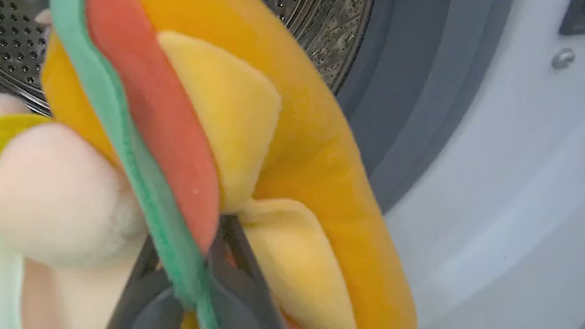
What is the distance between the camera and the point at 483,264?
262 mm

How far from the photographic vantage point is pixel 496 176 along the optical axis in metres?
0.235

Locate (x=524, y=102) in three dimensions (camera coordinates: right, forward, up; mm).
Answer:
(101, 209, 27)

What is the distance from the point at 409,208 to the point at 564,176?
7.6 centimetres

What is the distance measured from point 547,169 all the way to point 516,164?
0.018 meters

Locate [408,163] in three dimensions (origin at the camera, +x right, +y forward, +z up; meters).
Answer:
(0.053, 0.212, 0.000)

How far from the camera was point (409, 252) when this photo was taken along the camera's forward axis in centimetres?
26.0

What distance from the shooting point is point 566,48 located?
19.6 centimetres

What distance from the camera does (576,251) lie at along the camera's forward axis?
25.5cm

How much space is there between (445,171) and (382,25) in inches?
3.08

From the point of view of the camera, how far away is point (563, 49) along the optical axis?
196 mm

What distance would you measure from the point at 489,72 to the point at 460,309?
147 millimetres

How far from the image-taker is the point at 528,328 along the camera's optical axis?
30.7 cm

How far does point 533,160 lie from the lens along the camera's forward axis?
0.763 feet

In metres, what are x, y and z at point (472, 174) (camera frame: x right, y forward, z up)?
(0.088, 0.231, -0.006)

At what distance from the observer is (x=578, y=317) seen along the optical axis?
310 mm
